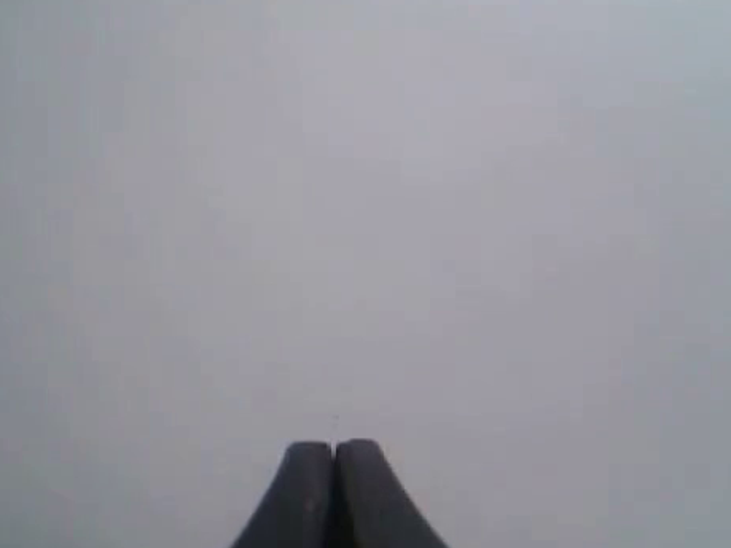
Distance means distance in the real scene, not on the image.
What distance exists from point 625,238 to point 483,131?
0.099 meters

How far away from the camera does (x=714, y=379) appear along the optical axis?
17.51 inches

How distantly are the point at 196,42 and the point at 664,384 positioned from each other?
0.324m

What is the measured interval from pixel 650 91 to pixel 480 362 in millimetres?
181

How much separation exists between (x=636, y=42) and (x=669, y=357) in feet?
0.587

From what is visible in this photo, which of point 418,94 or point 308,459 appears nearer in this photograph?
point 308,459

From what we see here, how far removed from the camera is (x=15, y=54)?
437 millimetres

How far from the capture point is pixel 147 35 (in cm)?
44.3

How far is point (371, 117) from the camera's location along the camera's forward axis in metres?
0.447

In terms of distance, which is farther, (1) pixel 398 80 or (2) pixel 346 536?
(1) pixel 398 80

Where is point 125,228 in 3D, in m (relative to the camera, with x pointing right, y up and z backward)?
(-0.134, 0.025, -0.432)

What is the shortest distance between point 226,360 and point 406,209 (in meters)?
0.131

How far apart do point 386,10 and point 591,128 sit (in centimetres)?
13.4

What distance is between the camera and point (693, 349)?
0.446 meters

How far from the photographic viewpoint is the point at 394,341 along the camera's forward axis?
1.433ft

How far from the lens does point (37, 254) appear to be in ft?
1.403

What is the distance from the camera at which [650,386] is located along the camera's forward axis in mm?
443

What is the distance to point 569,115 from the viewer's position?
17.84 inches

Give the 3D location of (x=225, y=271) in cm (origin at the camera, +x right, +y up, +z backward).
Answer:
(-7.8, 0.1, -43.4)

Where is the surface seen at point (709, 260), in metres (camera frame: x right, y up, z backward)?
(0.191, 0.007, -0.450)
